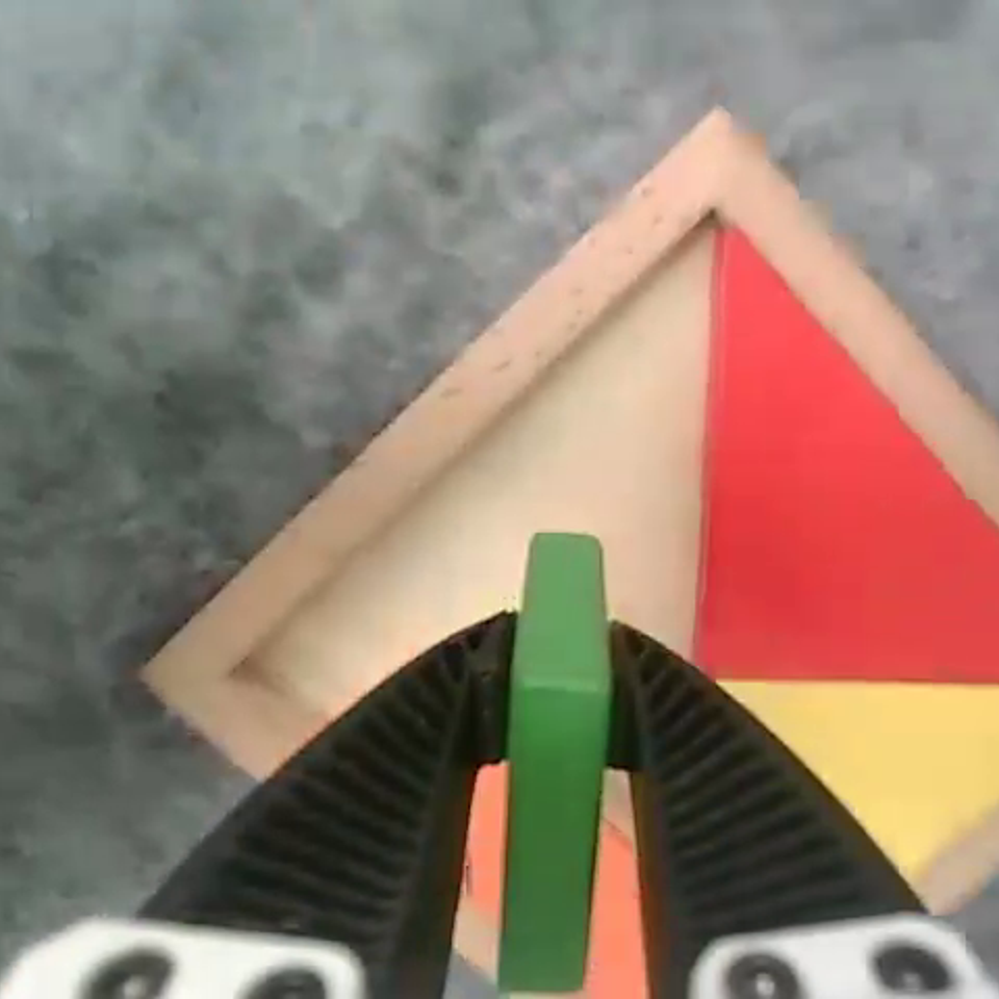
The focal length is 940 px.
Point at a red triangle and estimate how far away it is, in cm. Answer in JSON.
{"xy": [852, 567], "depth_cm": 14.6}
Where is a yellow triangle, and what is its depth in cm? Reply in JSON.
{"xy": [920, 758], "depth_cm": 15.3}
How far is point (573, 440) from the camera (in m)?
0.148
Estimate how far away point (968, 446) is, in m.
0.142
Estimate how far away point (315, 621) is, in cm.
15.1
